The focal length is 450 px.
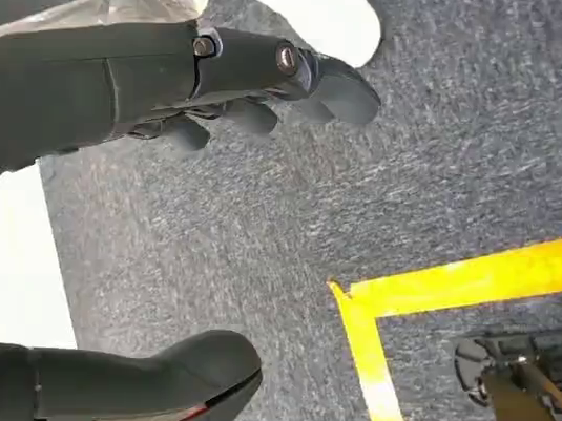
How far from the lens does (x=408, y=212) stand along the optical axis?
2.130 feet

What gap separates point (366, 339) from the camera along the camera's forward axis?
2.349 feet

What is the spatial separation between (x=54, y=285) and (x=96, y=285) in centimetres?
27.6

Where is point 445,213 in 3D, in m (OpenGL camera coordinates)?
(0.220, -0.005, -0.613)

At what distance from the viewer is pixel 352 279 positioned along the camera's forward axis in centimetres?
72.2

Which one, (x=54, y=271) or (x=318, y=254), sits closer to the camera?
(x=318, y=254)

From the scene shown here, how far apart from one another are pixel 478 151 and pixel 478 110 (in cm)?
5.1

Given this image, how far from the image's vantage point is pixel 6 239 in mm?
1409

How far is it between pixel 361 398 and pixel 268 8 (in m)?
0.67

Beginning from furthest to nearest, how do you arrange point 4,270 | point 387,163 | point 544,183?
point 4,270 → point 387,163 → point 544,183

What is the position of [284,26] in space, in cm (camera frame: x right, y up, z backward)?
(0.4, 30.4, -75.5)

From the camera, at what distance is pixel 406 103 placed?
635mm

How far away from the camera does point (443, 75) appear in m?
0.60

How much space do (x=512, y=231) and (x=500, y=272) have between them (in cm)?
5.4

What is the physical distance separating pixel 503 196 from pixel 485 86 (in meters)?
0.14

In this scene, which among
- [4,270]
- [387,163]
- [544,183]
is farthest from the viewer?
[4,270]

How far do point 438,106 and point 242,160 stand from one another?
0.38 metres

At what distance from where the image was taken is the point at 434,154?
0.62 meters

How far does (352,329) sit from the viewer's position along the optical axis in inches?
28.77

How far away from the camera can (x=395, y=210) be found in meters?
0.66

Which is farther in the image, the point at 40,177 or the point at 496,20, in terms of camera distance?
the point at 40,177

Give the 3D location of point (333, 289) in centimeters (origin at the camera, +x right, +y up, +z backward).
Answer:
(8.6, -13.1, -74.9)

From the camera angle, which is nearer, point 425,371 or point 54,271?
point 425,371
